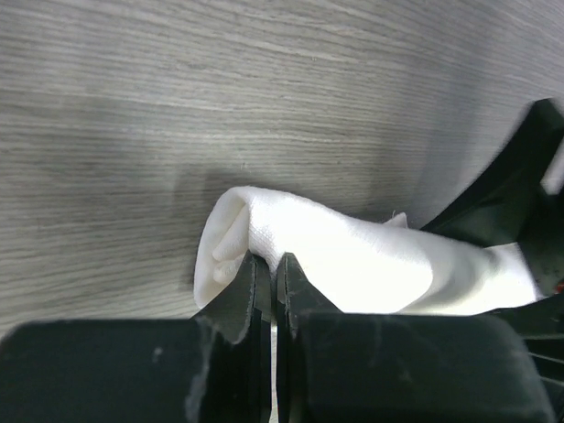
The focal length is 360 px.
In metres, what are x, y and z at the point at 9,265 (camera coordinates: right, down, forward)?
(-0.088, 0.018, 0.114)

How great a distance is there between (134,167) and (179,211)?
25mm

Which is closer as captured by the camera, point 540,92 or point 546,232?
point 546,232

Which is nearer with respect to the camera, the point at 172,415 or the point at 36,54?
the point at 172,415

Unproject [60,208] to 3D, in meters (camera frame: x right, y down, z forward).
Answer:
(-0.073, -0.001, 0.118)

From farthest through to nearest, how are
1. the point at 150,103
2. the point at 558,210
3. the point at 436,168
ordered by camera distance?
the point at 436,168
the point at 558,210
the point at 150,103

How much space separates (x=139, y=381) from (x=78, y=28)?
11.4cm

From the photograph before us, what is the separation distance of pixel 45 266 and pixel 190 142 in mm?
66

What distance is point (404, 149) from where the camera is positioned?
0.22m

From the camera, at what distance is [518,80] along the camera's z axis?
0.897 ft

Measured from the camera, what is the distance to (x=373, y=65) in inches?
7.12

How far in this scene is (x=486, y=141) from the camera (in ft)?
0.90

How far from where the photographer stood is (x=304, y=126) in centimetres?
16.7

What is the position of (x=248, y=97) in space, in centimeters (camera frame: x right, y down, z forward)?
(-1.4, -4.6, 14.6)

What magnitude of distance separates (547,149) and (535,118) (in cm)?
1.6

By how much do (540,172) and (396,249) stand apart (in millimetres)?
82

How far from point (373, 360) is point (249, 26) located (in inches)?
5.37

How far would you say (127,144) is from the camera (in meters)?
0.12

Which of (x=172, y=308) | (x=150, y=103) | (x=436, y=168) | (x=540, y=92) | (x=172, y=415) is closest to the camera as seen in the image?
(x=172, y=415)

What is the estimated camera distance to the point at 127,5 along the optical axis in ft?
0.37

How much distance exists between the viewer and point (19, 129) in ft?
0.34

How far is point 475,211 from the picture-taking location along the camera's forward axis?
0.658 feet
